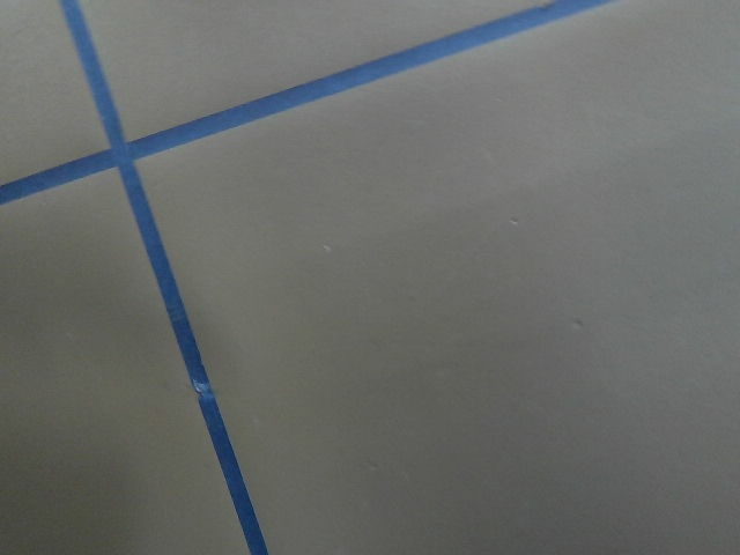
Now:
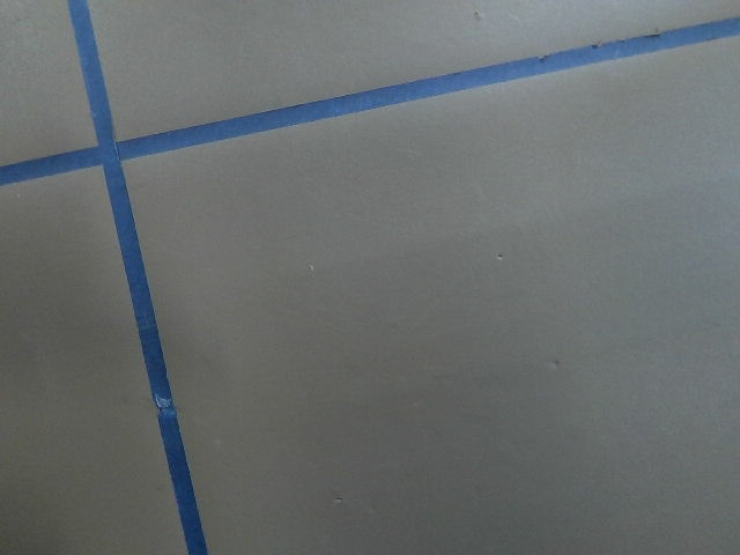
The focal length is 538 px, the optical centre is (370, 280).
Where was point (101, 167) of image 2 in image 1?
[116, 168]
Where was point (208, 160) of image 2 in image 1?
[216, 151]
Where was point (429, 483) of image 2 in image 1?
[458, 446]
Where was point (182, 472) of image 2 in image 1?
[225, 449]
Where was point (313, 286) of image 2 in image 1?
[330, 266]
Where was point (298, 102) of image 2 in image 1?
[297, 83]
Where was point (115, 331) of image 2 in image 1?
[148, 324]
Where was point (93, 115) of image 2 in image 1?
[101, 118]
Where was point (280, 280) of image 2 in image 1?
[297, 263]
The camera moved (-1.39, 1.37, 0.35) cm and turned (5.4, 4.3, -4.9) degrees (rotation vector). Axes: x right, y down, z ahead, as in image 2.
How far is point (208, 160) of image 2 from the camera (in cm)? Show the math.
Match in image 1: (216, 151)
Lens distortion: small
Without the rotation = (216, 151) rotated by (-5.4, -4.3, 4.9) degrees = (184, 187)
Disparity in y = 187 - 160 = 27 px
Pixels from centre = 187 - 280 = -93 px
Depth = (focal length * move down - pixels from centre * move ahead) / disparity = (538 * 1.37 - (-93) * 0.35) / 27 = (737.06 - (-32.55)) / 27 = 769.61 / 27 = 28.5 cm
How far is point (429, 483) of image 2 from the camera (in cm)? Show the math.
Match in image 1: (458, 446)
Lens distortion: small
Without the rotation = (458, 446) rotated by (-5.4, -4.3, 4.9) degrees = (402, 507)
Disparity in x = 402 - 429 = -27 px
Pixels from centre = 402 - 370 = 32 px
Depth = (focal length * move right - pixels from centre * move ahead) / disparity = (538 * (-1.39) - 32 * 0.35) / (-27) = (-747.82 - 11.2) / (-27) = -759.02 / (-27) = 28.1 cm
